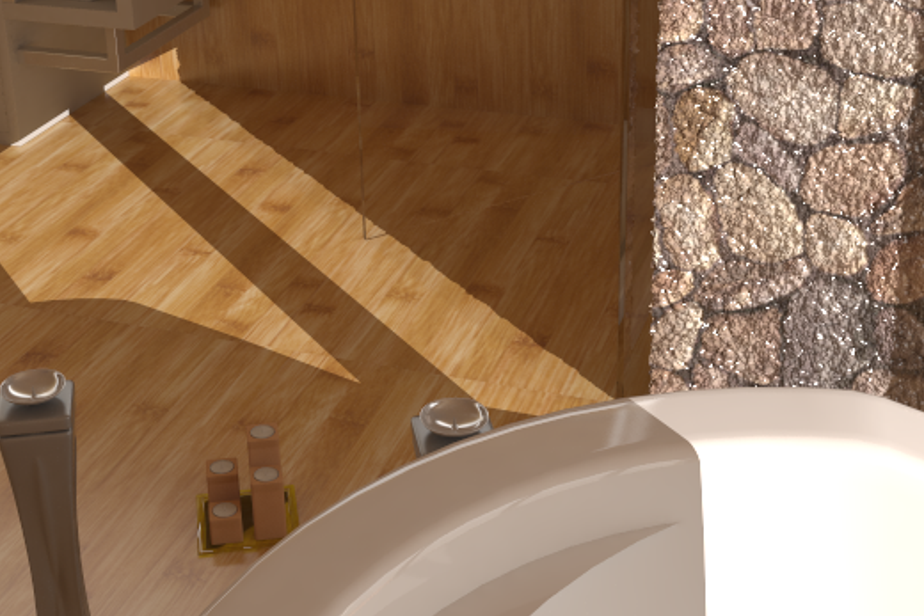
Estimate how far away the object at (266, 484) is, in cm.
218.3
